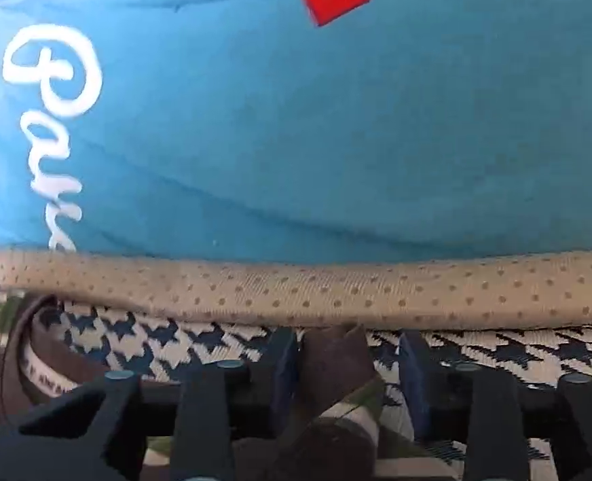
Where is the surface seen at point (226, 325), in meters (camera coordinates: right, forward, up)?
(-0.031, 0.224, -0.038)

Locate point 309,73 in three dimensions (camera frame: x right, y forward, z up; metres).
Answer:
(0.005, 0.215, 0.073)

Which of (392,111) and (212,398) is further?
(392,111)

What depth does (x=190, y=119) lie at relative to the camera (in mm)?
238

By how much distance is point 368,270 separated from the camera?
21.7 cm

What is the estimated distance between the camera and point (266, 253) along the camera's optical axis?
0.792ft

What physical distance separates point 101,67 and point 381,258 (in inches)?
6.96

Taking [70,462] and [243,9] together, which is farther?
[243,9]

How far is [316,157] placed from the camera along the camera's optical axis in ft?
0.73

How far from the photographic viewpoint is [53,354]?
19.7cm

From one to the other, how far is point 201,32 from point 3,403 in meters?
0.19

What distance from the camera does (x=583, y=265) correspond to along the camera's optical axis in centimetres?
18.3

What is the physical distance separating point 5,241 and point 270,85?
0.718ft

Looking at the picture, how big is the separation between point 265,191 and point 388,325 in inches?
3.33

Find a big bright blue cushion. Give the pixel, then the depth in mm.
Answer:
(412, 112), 205 mm

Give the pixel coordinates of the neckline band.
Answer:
(35, 367)

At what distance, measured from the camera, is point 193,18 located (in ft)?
0.74

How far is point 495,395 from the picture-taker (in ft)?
0.27

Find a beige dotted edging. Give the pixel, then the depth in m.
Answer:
(412, 282), 0.205 m

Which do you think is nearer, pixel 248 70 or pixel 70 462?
pixel 70 462
